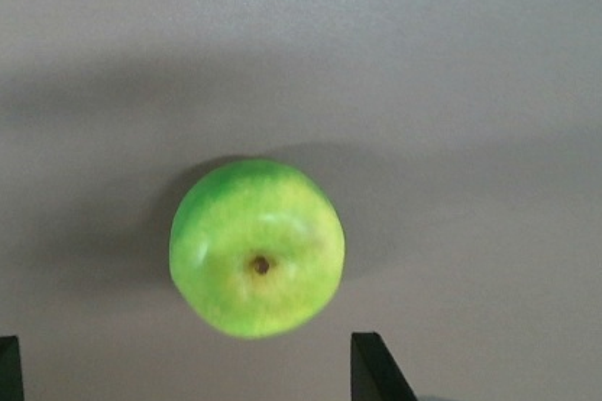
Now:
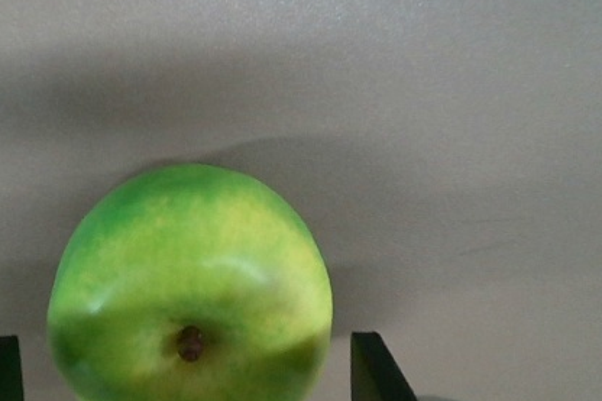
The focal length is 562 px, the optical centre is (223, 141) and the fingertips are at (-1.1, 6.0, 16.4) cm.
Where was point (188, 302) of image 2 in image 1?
[262, 240]
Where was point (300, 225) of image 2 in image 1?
[325, 199]
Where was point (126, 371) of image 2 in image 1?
[223, 280]
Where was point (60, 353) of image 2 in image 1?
[183, 272]
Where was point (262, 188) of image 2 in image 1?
[302, 175]
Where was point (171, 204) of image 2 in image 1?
[252, 182]
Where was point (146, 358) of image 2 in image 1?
[235, 273]
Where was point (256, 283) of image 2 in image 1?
[302, 230]
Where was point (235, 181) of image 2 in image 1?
[287, 170]
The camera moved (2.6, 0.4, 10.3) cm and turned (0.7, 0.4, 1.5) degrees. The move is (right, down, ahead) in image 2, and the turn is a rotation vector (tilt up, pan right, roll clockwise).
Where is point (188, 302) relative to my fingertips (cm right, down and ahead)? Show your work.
In image 1: (262, 240)
Lens distortion: small
Without the rotation = (262, 240) rotated by (-0.7, -0.4, -1.5) degrees = (261, 246)
Parallax in x = 261 - 188 = 73 px
Pixels from centre = 261 - 223 = 38 px
Depth = (focal length * move right - pixels from centre * move ahead) / parallax = (562 * 2.6 - 38 * 10.3) / 73 = (1461.2 - 391.4) / 73 = 1069.8 / 73 = 14.7 cm
Right of the camera = (x - centre x) * depth / focal length = (188 - 223) * 14.7 / 562 = -0.9 cm
Down from the camera = (y - centre y) * depth / focal length = (302 - 141) * 14.7 / 562 = 4.2 cm
Offset = (right, down, depth) - fingertips = (-0.9, 4.2, 14.7) - (-1.1, 6.0, 16.4) = (0.2, -1.8, -1.7) cm
Between the fingers? no
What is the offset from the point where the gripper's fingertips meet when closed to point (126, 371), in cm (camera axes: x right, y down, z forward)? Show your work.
In image 1: (223, 280)
Lens distortion: small
Without the rotation = (223, 280) rotated by (-0.7, -0.4, -1.5) degrees = (223, 287)
Parallax in x = 223 - 126 = 97 px
Pixels from centre = 223 - 223 = 0 px
Depth = (focal length * move right - pixels from centre * move ahead) / parallax = (562 * 2.6 - 0 * 10.3) / 97 = (1461.2 - 0) / 97 = 1461.2 / 97 = 15.1 cm
Right of the camera = (x - centre x) * depth / focal length = (126 - 223) * 15.1 / 562 = -2.6 cm
Down from the camera = (y - centre y) * depth / focal length = (371 - 141) * 15.1 / 562 = 6.2 cm
Offset = (right, down, depth) - fingertips = (-2.6, 6.2, 15.1) - (-1.1, 6.0, 16.4) = (-1.5, 0.2, -1.3) cm
Between the fingers? yes
